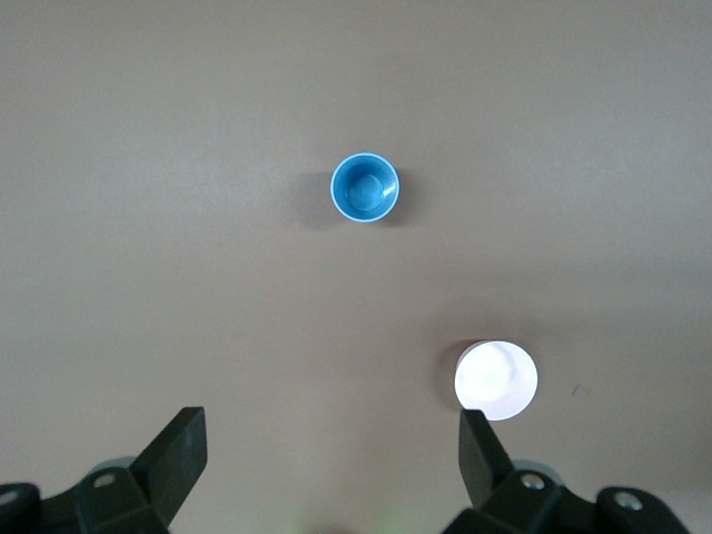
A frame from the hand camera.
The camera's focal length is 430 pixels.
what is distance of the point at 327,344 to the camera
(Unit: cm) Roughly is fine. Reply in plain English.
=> The point at 327,344 appears at a camera distance of 65 centimeters.
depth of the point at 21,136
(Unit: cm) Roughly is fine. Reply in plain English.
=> The point at 21,136 is at a depth of 62 centimeters.
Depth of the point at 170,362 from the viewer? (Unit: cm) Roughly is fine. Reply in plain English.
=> The distance between the lens and the point at 170,362 is 66 centimeters.
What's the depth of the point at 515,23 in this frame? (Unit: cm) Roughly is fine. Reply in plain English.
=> The picture puts the point at 515,23 at a depth of 59 centimeters.
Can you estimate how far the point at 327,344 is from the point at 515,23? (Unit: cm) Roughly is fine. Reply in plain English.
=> The vector from the point at 515,23 to the point at 327,344 has a length of 53 centimeters.
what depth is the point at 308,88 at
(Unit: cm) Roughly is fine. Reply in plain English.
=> In this image, the depth of the point at 308,88 is roughly 61 centimeters.
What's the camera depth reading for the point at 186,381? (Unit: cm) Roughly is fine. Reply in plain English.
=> The estimated depth of the point at 186,381 from the camera is 66 centimeters.
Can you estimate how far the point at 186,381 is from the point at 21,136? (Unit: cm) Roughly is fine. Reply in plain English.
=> distance from the point at 21,136 to the point at 186,381 is roughly 43 centimeters
